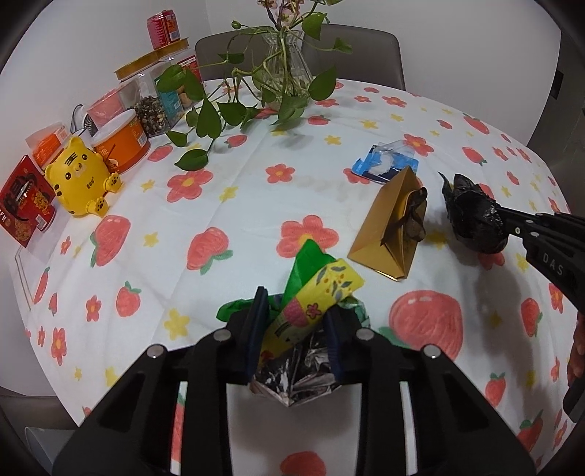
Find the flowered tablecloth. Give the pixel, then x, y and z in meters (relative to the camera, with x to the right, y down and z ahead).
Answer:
(219, 204), at (-0.082, -0.036, 0.238)

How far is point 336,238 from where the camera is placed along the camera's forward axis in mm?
207

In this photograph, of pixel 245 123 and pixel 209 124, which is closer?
pixel 209 124

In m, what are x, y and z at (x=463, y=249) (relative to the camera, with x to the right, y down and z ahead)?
(0.181, 0.013, 0.190)

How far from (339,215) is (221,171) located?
0.523 feet

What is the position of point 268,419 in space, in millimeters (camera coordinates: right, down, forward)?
(-18, 134, 125)

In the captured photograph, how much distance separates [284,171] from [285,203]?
0.167ft

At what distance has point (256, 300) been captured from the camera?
10.8 centimetres

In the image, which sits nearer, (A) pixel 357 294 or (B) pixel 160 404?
(B) pixel 160 404

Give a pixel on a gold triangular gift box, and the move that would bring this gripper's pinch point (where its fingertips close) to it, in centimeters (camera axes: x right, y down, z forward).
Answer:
(391,227), offset (7.2, -4.2, 2.4)

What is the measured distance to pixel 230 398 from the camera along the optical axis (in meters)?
0.134

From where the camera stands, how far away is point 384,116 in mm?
335

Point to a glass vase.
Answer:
[285, 69]

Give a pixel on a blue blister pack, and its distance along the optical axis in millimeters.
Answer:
[384, 164], 257 millimeters

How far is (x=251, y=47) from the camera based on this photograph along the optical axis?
66.6 centimetres

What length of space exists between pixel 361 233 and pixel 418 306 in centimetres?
8.3

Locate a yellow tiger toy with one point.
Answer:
(82,175)

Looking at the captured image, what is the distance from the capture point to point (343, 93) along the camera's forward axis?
39.1 cm

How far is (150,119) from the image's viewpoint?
329 millimetres

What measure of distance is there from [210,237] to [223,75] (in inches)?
35.71

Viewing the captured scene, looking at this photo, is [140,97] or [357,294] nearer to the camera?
[357,294]

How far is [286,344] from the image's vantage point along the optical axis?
0.108 m
